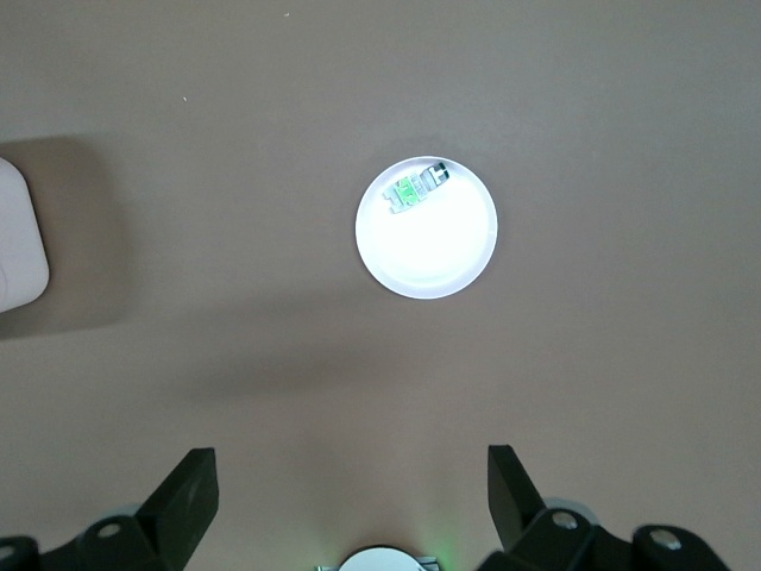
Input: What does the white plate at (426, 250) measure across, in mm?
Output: 185 mm
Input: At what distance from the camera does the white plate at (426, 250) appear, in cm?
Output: 61.8 cm
